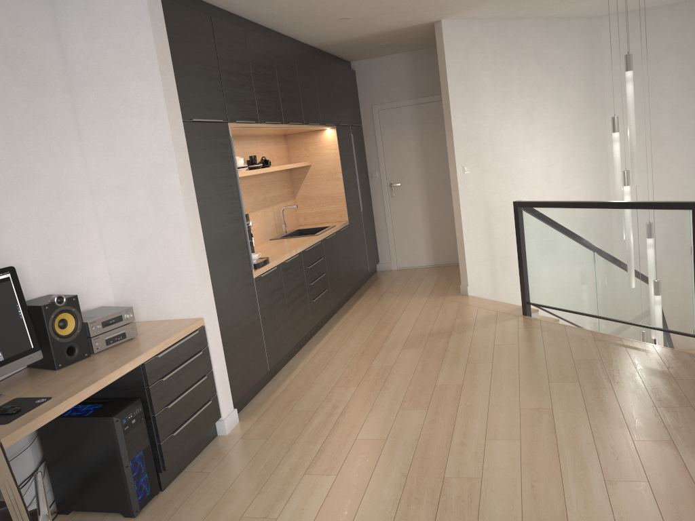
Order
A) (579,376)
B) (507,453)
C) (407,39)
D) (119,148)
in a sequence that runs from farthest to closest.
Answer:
(407,39) → (579,376) → (119,148) → (507,453)

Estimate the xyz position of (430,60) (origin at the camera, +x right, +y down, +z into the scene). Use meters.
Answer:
(1.01, -2.44, 7.31)

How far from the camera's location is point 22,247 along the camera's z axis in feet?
10.1

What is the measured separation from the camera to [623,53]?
22.2 feet

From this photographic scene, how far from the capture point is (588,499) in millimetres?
2582

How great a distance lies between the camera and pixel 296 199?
6.83 metres

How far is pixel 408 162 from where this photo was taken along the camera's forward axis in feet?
25.0

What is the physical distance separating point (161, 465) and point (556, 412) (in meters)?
2.17

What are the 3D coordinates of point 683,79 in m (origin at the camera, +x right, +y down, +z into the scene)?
(3.72, -2.01, 6.65)

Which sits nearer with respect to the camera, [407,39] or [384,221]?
[407,39]

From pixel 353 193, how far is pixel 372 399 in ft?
11.6

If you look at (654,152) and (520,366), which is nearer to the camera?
(520,366)

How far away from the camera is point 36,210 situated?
10.4ft

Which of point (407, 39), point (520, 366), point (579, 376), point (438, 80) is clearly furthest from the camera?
point (438, 80)

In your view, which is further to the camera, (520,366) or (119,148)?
(520,366)

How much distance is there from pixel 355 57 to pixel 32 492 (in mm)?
5811

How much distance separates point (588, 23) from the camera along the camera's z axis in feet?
21.9

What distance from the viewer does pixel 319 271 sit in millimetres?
5634

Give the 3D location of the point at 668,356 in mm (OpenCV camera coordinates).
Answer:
(2112, 632, 3963)

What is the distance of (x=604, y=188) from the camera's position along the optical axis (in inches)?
277

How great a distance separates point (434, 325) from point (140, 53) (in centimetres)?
325

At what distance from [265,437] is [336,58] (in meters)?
4.79

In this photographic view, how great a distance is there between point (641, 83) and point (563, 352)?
4.05m
